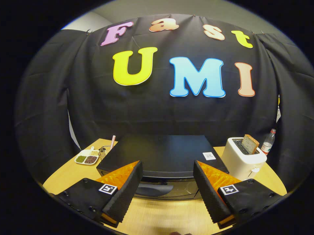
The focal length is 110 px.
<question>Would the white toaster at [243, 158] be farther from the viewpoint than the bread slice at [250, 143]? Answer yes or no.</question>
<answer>no</answer>
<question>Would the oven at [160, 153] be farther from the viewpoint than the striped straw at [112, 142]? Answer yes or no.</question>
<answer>no</answer>
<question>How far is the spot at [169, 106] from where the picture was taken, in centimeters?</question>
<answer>roughly 63.1 centimeters</answer>
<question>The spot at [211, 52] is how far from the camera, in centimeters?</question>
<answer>roughly 48.8 centimeters</answer>
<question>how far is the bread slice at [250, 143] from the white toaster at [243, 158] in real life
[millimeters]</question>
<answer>roughly 106 millimeters</answer>
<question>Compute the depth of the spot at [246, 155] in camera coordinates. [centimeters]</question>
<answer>roughly 23.2 centimeters</answer>
